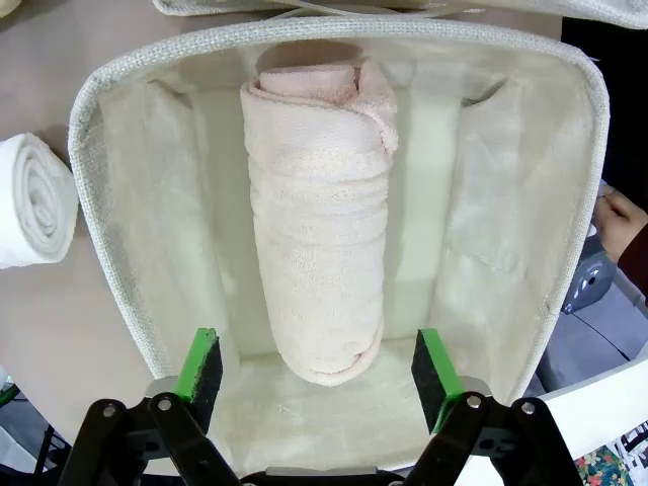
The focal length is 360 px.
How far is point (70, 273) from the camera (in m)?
0.26
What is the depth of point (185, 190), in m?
0.21
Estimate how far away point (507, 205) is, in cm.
22.0
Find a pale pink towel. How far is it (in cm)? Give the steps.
Pixel: (319, 224)
Edge pixels: (253, 221), (387, 208)
Apparent span = sqrt((387 - 253)^2 + (221 - 208)^2) = 135 px
Real span: about 7.3 cm
Depth = focal length * real span / apparent span = 360 * 7.3 / 135 = 19.5 cm
